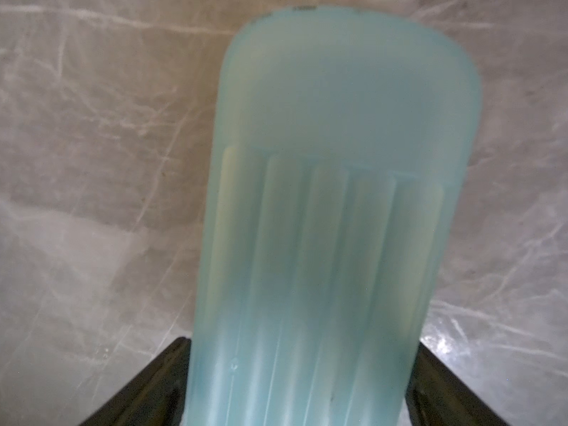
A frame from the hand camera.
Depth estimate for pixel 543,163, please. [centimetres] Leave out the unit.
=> 7.9
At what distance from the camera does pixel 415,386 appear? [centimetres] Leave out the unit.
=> 8.3
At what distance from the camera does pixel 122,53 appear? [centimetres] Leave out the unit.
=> 9.3
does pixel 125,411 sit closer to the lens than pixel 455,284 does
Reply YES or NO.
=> YES.
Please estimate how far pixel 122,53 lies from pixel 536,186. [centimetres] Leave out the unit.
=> 15.7
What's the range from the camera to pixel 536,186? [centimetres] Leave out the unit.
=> 8.0
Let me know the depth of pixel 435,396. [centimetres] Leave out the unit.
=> 7.0
